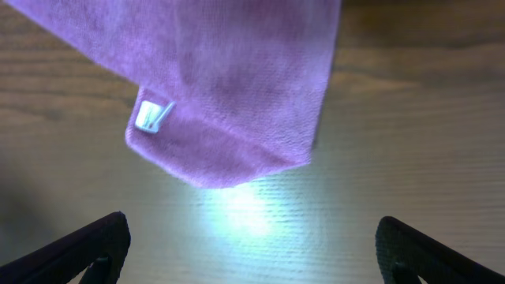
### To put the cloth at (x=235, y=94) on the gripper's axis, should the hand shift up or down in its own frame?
up

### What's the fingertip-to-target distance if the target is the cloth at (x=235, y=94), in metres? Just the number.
0.083

